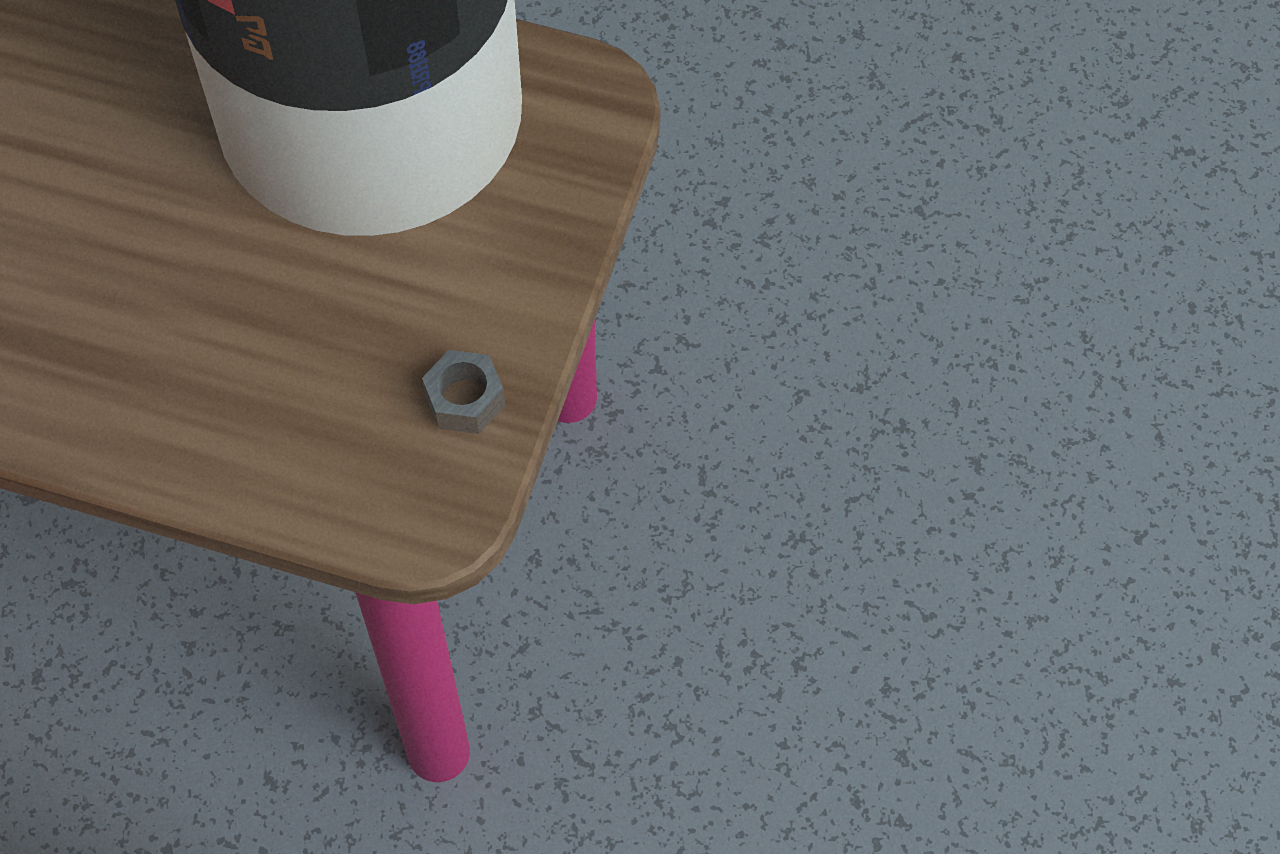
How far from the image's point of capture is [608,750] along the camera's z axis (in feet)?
1.558

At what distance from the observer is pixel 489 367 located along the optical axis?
1.176 ft

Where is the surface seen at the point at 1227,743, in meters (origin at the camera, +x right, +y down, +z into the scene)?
(0.140, 0.076, 0.477)

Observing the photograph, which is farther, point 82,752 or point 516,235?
point 82,752

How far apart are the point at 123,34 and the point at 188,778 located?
17.7cm

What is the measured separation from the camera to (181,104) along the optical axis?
0.393 m

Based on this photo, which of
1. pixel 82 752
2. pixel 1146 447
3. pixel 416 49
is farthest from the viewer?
pixel 1146 447

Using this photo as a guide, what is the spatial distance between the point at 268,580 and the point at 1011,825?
0.189 meters

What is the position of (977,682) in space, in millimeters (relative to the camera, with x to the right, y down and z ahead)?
(82, 62, 483)

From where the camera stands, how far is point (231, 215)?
1.250 feet

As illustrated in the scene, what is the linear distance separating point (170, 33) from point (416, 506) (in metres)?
0.118

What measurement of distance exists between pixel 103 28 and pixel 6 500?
151 mm

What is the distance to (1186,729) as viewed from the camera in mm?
478

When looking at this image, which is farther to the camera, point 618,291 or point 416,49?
point 618,291

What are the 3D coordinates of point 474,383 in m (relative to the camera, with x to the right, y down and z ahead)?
(-0.030, -0.008, 0.365)

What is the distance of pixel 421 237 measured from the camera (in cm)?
37.9

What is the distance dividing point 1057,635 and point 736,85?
0.596 ft

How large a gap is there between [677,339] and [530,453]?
0.172 metres

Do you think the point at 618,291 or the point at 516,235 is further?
the point at 618,291

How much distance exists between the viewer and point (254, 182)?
376 millimetres

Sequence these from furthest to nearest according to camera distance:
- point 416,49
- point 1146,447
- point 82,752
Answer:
point 1146,447, point 82,752, point 416,49

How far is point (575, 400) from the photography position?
504mm

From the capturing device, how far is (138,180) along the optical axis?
384 millimetres
